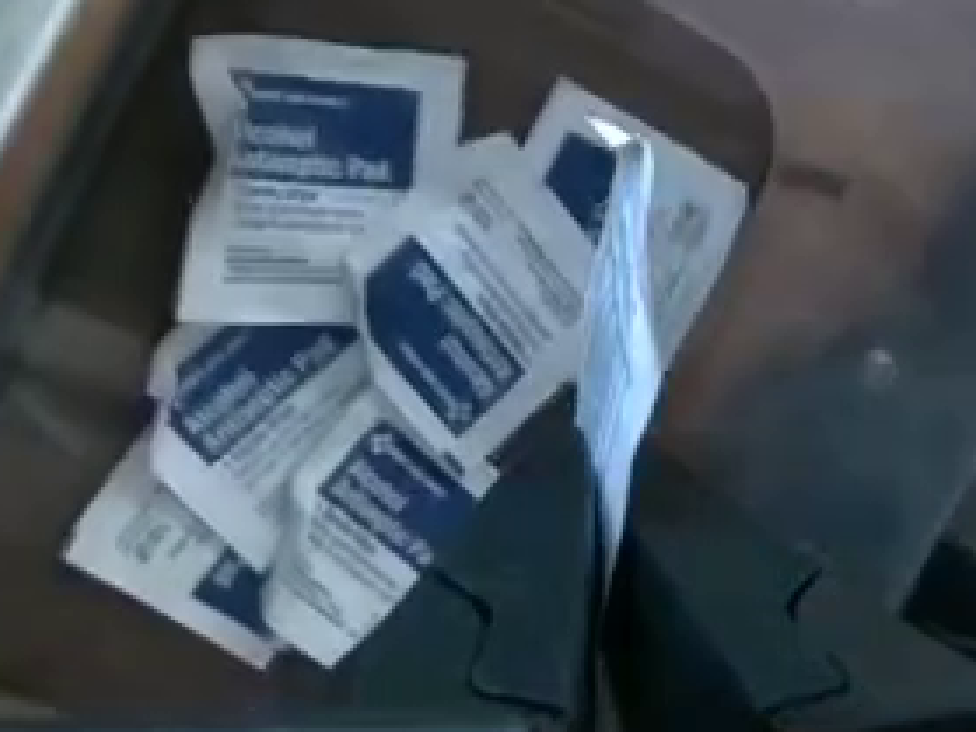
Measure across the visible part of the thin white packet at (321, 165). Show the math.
Real span ≈ 5.0 cm
Edges: (313, 318), (329, 42)
Span in the image = sqrt((329 - 313)^2 + (318 - 42)^2) = 276 px
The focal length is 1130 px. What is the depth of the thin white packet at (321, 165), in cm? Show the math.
Distance from the camera = focal length * real span / span in the image = 1130 * 5.0 / 276 = 20.5 cm
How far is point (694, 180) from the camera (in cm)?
22.6
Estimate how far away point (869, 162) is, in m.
0.240
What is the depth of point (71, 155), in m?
0.195
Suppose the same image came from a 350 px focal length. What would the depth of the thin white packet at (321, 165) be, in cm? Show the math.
Distance from the camera = focal length * real span / span in the image = 350 * 5.0 / 276 = 6.3 cm
